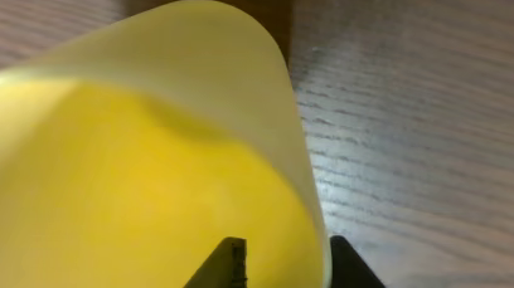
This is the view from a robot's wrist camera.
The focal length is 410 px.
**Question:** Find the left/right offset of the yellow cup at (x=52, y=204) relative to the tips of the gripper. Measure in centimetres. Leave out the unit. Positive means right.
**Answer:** -5.5

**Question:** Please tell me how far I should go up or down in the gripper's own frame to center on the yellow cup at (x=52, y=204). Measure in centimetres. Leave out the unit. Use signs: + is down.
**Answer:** -0.7

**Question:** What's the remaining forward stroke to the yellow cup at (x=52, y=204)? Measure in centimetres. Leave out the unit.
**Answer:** 1.0

